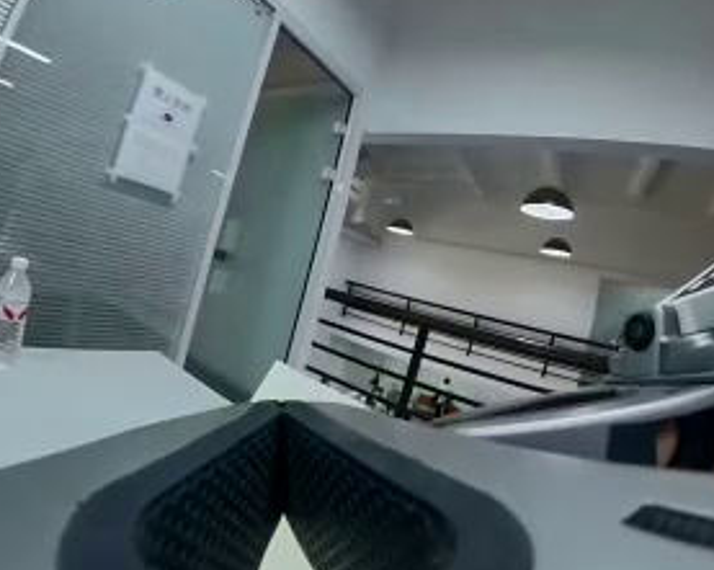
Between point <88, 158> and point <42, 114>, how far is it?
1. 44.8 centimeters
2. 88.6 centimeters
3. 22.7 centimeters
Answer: 3.
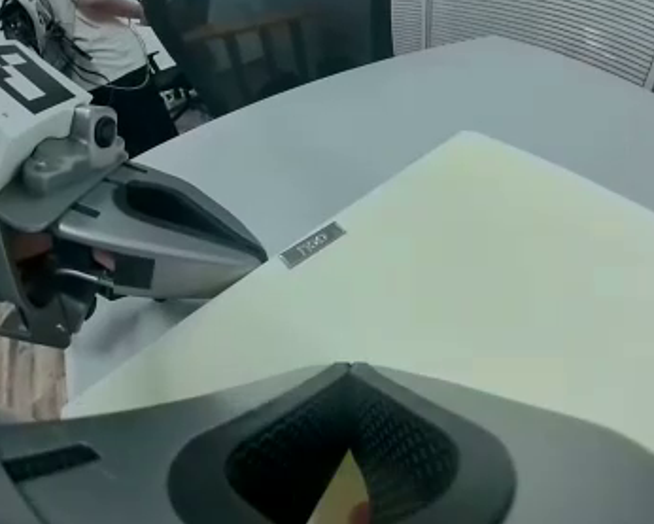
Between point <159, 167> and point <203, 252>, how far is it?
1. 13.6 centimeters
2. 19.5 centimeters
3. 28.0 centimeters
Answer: 3.
